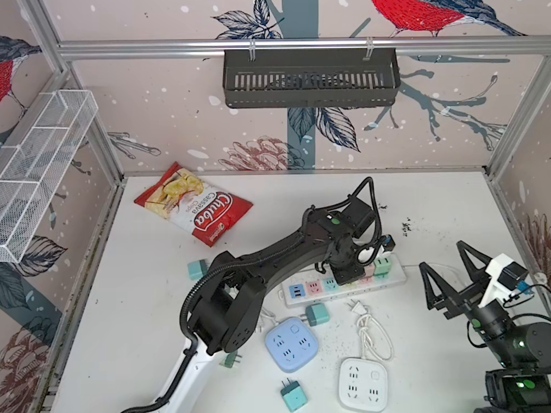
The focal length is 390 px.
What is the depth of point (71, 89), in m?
1.006
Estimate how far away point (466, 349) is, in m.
0.704
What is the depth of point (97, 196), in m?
1.199
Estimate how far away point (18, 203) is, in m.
0.752
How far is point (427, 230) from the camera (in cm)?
109.3
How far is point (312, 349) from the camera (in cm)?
86.0
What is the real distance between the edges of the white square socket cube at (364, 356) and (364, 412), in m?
0.108
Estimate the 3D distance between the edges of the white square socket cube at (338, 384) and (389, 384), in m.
0.103
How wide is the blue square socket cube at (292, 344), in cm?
10.5
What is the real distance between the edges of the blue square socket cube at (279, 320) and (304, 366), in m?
0.110
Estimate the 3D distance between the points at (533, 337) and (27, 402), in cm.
98.6
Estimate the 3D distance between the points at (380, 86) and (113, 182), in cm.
86.7
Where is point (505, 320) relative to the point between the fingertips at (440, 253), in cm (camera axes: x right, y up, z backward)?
7.6, -10.0, 6.9
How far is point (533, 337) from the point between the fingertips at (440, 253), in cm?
19.3
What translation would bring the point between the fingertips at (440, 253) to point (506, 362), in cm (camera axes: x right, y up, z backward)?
7.3, -16.4, 7.7
